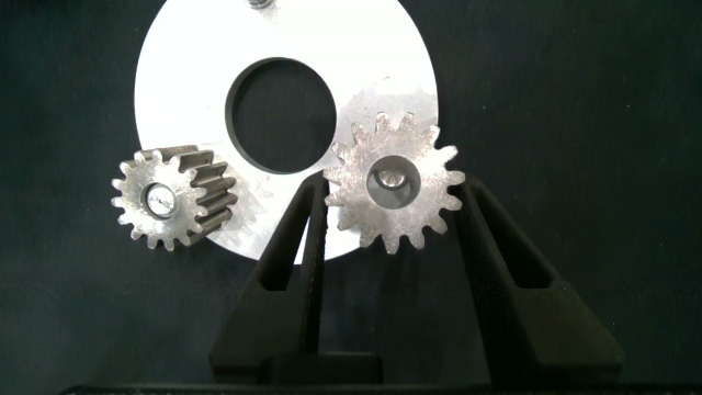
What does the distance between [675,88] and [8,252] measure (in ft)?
1.095

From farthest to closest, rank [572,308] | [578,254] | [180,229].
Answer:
[578,254] → [180,229] → [572,308]

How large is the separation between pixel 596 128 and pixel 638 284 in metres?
0.075

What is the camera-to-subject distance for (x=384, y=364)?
184 mm

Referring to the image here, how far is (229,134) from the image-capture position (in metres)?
0.160

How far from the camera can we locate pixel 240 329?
0.069 m

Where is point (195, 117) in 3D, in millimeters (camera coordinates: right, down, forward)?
(-72, -36, 159)

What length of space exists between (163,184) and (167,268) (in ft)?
0.223

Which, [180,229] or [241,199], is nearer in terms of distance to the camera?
[180,229]

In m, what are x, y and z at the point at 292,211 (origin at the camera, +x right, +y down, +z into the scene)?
(-0.018, 0.004, 0.098)

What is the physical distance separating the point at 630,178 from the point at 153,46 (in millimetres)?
214

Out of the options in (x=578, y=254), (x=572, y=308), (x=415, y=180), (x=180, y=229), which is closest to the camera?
(x=572, y=308)

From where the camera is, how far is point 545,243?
162 mm

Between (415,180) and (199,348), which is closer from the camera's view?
(415,180)

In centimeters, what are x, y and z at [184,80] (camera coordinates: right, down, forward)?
(-7.5, -5.2, 15.6)

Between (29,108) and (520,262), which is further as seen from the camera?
(29,108)

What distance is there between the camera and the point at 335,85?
151 millimetres

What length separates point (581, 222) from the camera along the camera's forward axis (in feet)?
0.520

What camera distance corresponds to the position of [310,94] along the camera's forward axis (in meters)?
0.159

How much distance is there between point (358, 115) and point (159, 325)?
15.7 centimetres

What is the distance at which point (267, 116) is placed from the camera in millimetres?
164

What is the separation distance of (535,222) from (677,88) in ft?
0.250

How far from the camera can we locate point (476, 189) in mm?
104
